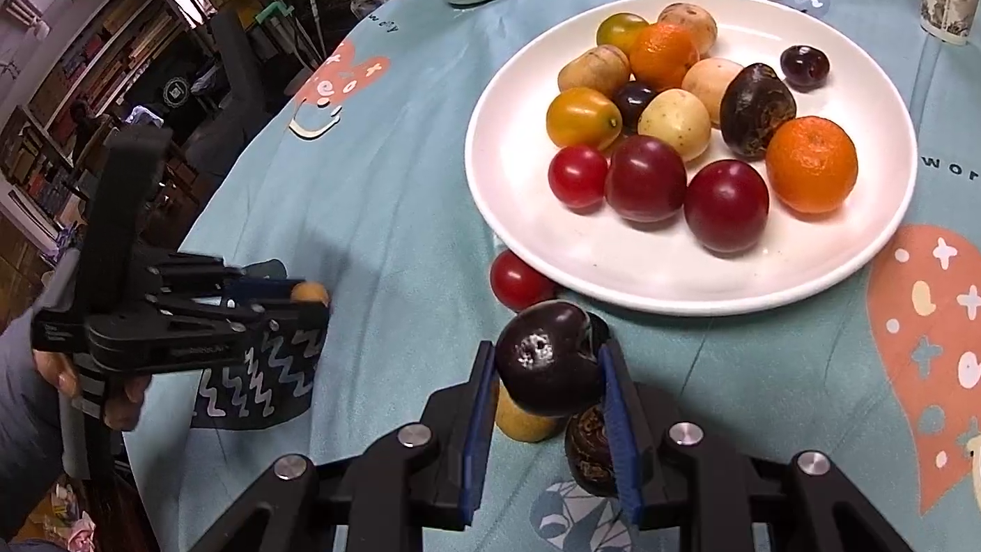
1. How wide is the dark glossy plum-like fruit near [547, 348], for grasping purposes? Reply in plain English.
The true width of the dark glossy plum-like fruit near [547, 348] is 2.7 centimeters.
2. Who's farther from the camera here, the dark glossy plum-like fruit near [547, 348] or the white plate? Reply in plain English.
Of the dark glossy plum-like fruit near [547, 348] and the white plate, the one sitting further away is the white plate.
3. Roughly how far is the white plate near [660, 270] from the dark glossy plum-like fruit near [547, 348] in the actual scene? Reply in plain English.
As the crow flies, the white plate near [660, 270] to the dark glossy plum-like fruit near [547, 348] is 9.7 centimeters.
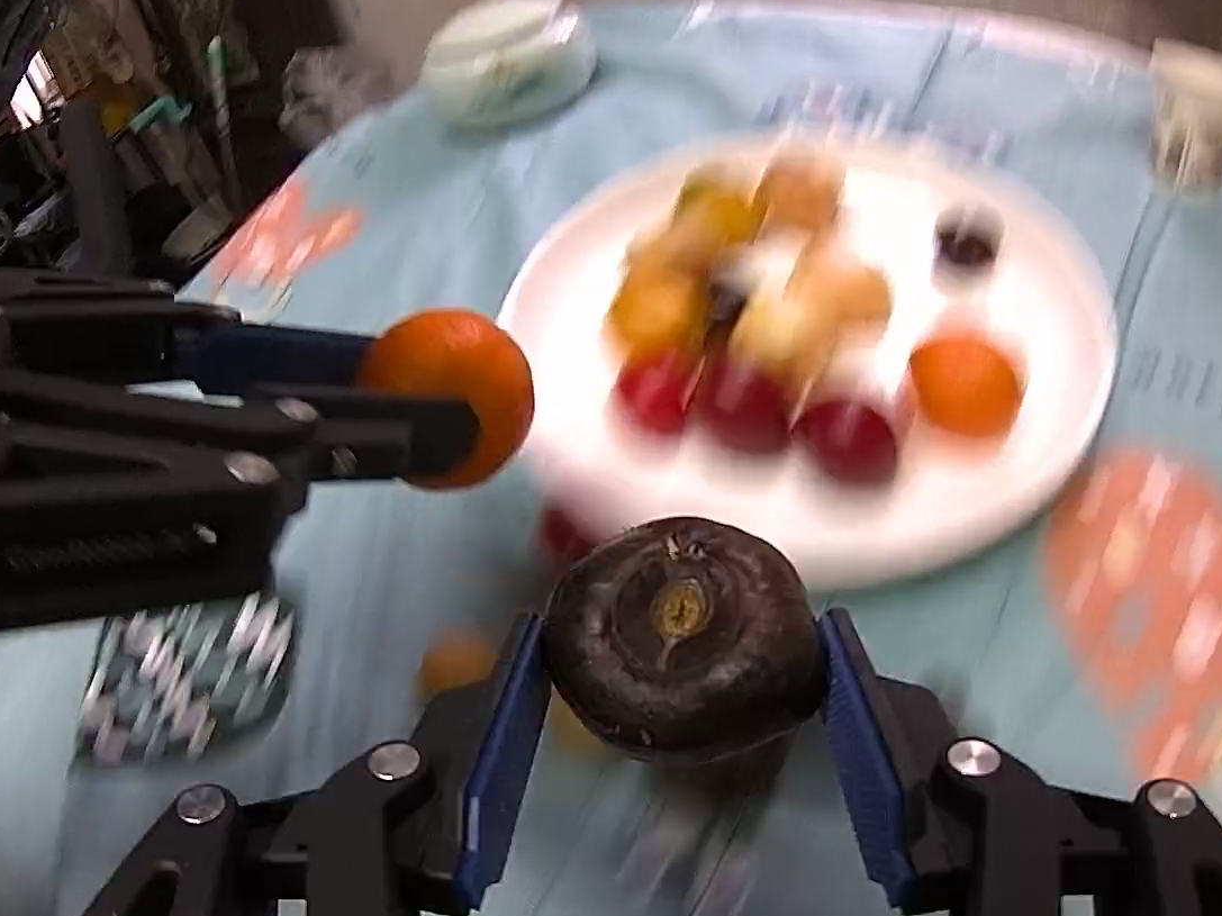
4. How wide is the dark brown-purple wrinkled round fruit near [680, 634], for grasping purposes? Reply in plain English.
The true width of the dark brown-purple wrinkled round fruit near [680, 634] is 4.5 centimeters.
5. Who's farther from the camera here, the dark brown-purple wrinkled round fruit near [680, 634] or the paper cup? Reply in plain English.
Of the dark brown-purple wrinkled round fruit near [680, 634] and the paper cup, the one sitting further away is the paper cup.
6. Roughly how far is the dark brown-purple wrinkled round fruit near [680, 634] from the plate near [955, 497] in the actual scene? Reply in plain English.
As the crow flies, the dark brown-purple wrinkled round fruit near [680, 634] to the plate near [955, 497] is 15.0 centimeters.
